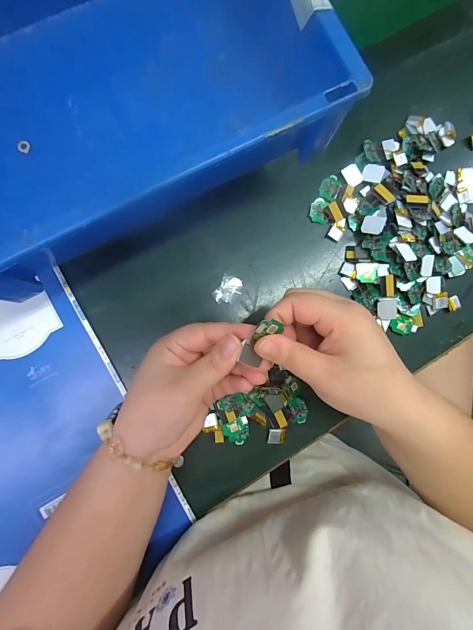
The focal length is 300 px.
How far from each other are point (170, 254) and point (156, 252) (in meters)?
0.014

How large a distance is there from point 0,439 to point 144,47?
1.190ft

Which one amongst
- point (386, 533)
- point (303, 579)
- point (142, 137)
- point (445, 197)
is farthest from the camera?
point (445, 197)

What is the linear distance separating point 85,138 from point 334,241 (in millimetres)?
244

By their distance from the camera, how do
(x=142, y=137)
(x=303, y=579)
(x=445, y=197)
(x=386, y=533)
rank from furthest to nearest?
(x=445, y=197) → (x=142, y=137) → (x=386, y=533) → (x=303, y=579)

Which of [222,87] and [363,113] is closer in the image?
[222,87]

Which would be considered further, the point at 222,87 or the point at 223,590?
the point at 222,87

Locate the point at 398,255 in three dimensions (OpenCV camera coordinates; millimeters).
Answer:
(163, -60, 306)

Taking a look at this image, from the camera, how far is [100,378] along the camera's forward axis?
0.286 meters

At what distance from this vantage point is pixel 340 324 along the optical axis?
0.200m

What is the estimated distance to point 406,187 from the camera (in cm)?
31.6

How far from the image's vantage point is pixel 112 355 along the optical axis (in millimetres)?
294

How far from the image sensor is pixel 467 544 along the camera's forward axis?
0.728 feet

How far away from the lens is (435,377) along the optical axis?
409 millimetres

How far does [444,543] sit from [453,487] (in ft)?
0.133

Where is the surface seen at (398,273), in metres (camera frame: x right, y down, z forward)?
(0.163, -0.042, 0.306)

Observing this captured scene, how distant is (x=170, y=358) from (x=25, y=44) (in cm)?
27.7

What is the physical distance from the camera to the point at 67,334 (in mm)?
287

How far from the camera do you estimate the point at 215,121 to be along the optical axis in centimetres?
24.6

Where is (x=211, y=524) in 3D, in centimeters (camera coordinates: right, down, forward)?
(-2.3, 19.2, 27.8)

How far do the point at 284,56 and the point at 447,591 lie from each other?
378 millimetres

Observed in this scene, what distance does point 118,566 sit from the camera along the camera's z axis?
0.220 metres
